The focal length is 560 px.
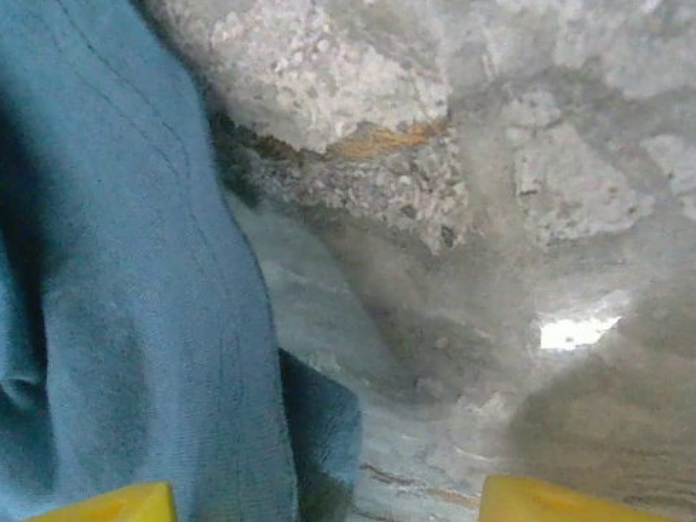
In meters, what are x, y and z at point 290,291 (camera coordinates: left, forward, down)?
(0.011, 0.104, 0.006)

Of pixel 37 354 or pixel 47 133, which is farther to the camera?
pixel 37 354

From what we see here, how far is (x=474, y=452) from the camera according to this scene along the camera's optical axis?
0.100 meters

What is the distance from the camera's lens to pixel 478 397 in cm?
9.3

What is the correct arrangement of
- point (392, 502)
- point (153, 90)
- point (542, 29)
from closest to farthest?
point (542, 29) → point (153, 90) → point (392, 502)

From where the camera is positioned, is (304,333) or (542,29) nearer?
(542,29)

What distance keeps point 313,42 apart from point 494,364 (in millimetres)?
55

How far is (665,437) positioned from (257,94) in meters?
0.078

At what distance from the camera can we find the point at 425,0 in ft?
0.222

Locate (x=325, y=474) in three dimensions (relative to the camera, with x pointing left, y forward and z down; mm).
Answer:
(4, 97, 38)

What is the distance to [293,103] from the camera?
84mm

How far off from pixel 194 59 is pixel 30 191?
50 millimetres

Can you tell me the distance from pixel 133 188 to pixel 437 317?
0.190 feet

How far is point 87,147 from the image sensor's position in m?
0.101

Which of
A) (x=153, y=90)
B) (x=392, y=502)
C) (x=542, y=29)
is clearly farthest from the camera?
(x=392, y=502)

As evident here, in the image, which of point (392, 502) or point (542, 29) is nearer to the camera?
point (542, 29)

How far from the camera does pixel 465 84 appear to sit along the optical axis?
0.230 ft

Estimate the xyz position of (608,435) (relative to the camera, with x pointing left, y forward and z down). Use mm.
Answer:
(-39, 84, 26)

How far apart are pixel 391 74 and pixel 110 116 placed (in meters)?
0.052

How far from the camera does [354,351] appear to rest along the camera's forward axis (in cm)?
10.3

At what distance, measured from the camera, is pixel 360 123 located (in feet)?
0.262

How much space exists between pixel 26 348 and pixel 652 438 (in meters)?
0.124

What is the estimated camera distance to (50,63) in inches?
3.78
